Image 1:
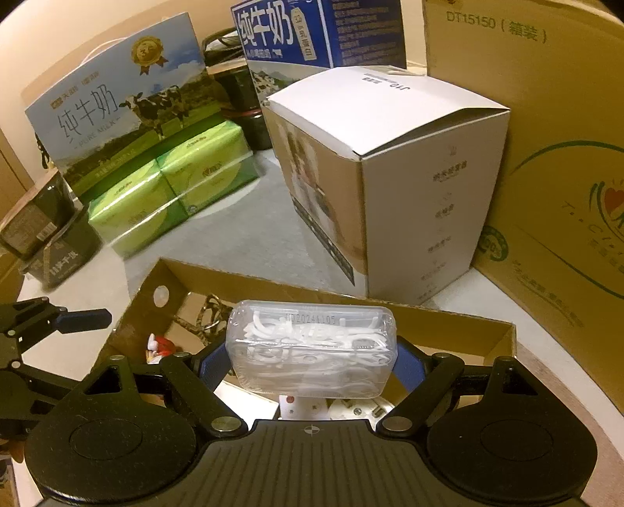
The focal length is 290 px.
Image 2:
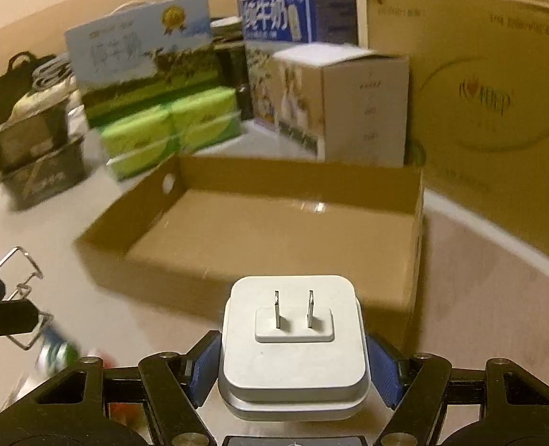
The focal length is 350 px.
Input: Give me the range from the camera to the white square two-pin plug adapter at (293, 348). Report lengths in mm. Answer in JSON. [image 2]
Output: {"value_mm": 117}
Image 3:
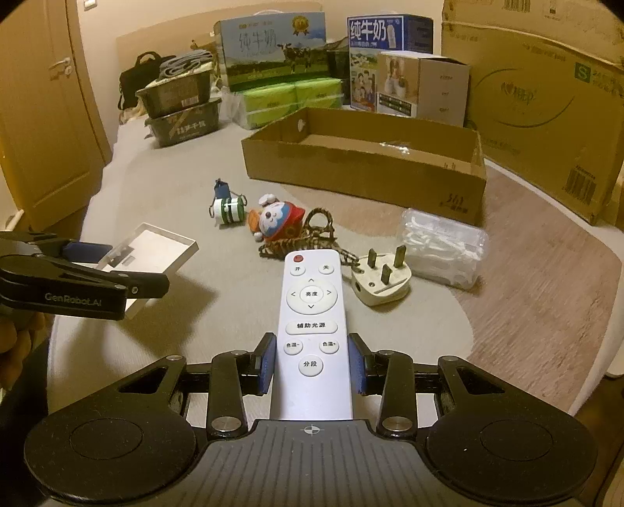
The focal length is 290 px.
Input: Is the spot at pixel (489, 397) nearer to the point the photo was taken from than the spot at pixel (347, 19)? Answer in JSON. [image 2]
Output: {"value": true}
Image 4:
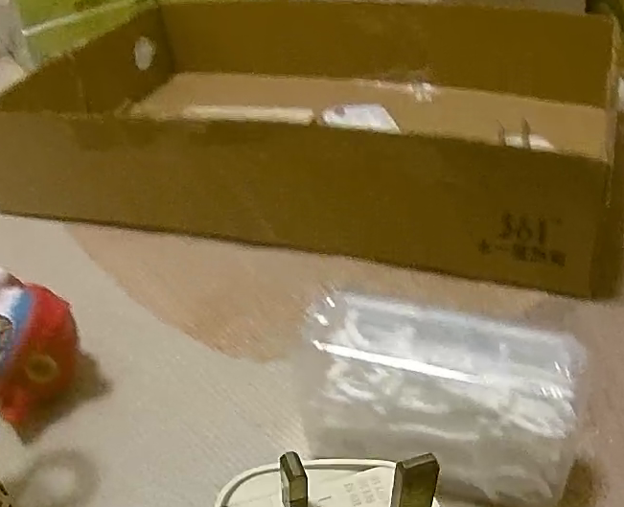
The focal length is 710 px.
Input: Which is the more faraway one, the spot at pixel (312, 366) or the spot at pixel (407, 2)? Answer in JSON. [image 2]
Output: {"value": "spot at pixel (407, 2)"}
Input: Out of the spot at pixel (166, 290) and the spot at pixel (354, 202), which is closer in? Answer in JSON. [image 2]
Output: {"value": "spot at pixel (166, 290)"}
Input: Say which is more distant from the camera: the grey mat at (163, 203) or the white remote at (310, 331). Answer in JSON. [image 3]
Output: {"value": "grey mat"}
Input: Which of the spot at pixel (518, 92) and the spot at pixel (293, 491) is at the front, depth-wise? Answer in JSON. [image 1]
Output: {"value": "spot at pixel (293, 491)"}
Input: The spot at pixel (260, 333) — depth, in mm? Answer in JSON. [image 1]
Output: {"value_mm": 121}
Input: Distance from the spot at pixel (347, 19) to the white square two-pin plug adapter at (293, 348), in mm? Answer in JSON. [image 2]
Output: {"value_mm": 514}
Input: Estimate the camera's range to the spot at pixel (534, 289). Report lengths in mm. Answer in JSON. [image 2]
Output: {"value_mm": 291}
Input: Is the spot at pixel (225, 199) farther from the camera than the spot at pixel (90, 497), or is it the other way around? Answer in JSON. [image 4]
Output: {"value": "spot at pixel (225, 199)"}
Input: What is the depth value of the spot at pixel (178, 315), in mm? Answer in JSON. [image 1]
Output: {"value_mm": 308}
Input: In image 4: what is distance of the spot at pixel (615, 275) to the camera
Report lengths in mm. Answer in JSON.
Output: {"value_mm": 302}
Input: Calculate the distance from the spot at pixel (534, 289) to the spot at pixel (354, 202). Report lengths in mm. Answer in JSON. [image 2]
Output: {"value_mm": 239}
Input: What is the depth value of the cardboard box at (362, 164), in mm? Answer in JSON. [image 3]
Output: {"value_mm": 335}
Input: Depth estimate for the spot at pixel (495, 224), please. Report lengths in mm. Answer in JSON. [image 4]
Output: {"value_mm": 286}
